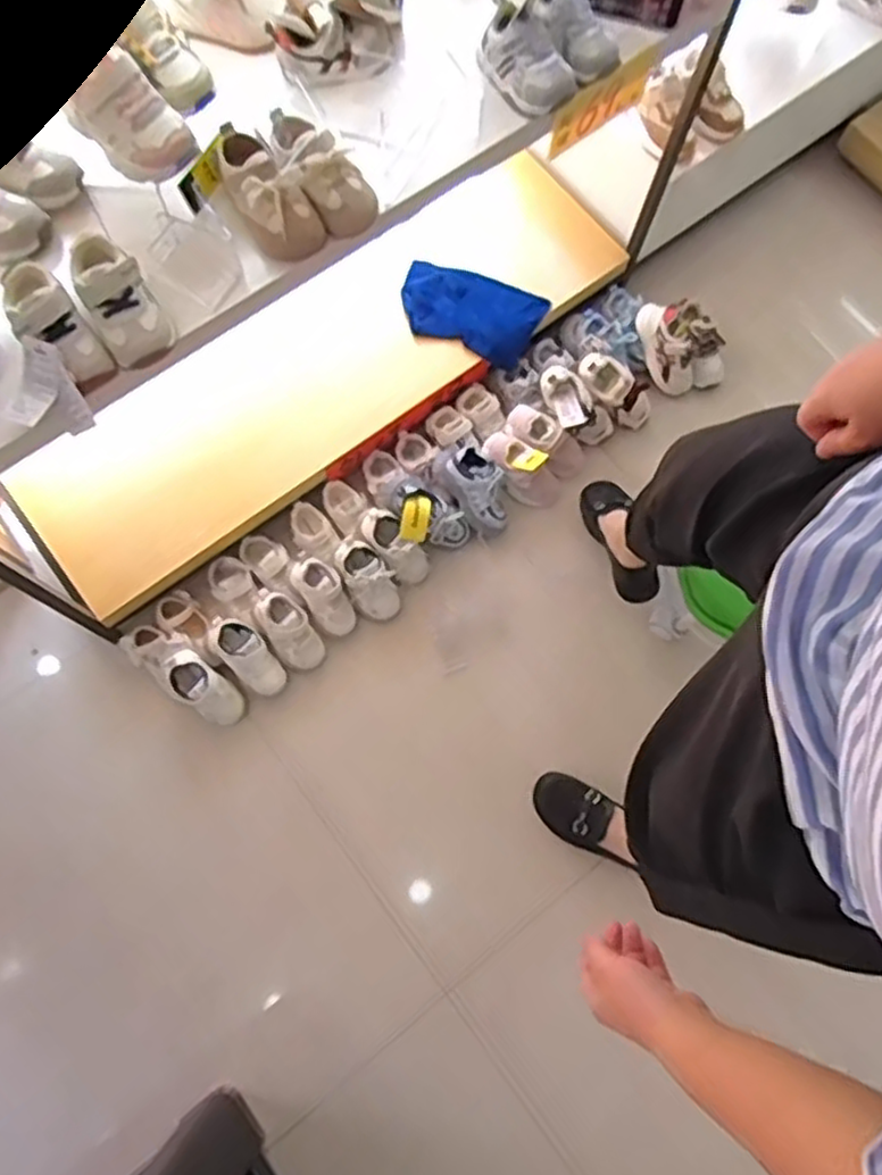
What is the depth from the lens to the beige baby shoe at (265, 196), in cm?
82.7
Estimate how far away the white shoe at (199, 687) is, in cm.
124.9
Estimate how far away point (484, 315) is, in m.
1.367
